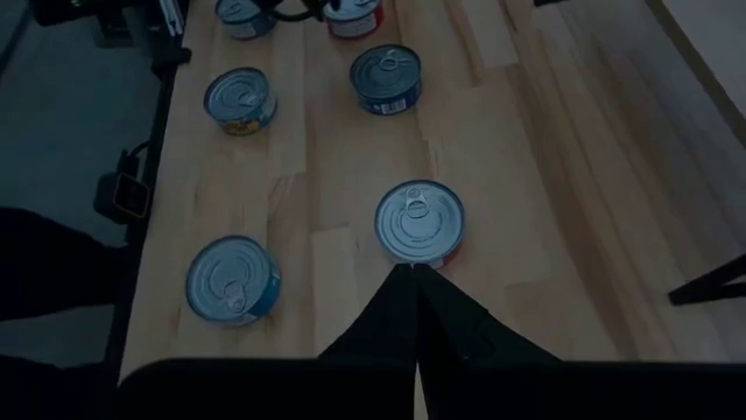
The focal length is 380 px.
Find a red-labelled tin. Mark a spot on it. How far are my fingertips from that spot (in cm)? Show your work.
Where the fingertips would meet: at (409, 276), depth ≈ 10.9 cm
Red-labelled tin: at (421, 222), depth ≈ 35.4 cm
Ahead = object depth − fingertip depth = 35.4 − 10.9 = 24.5 cm
Right of the fingertips ≈ 3.5 cm
Down from the fingertips ≈ -0.9 cm
Distance = √(ahead² + right² + down²) = √(24.5² + 3.5² + (-0.9)²) = 24.8 cm
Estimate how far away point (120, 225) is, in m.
0.436
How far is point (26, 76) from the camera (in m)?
2.013
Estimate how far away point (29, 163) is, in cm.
171.3
